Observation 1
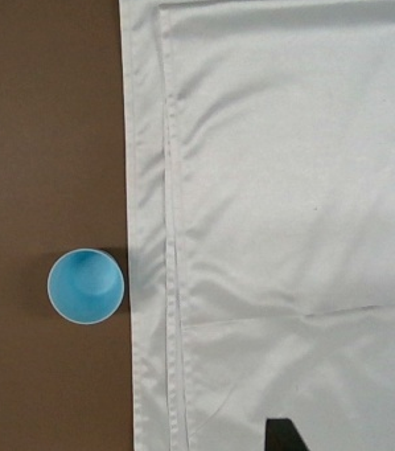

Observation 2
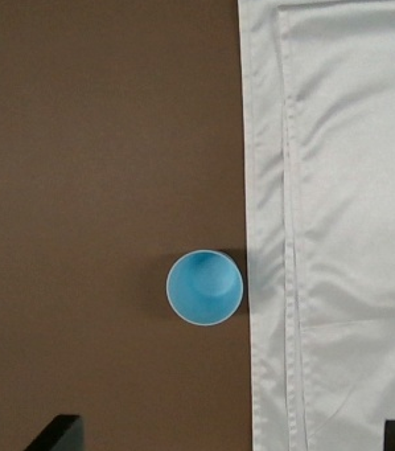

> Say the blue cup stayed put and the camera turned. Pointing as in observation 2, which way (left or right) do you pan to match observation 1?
right
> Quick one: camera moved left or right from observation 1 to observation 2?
left
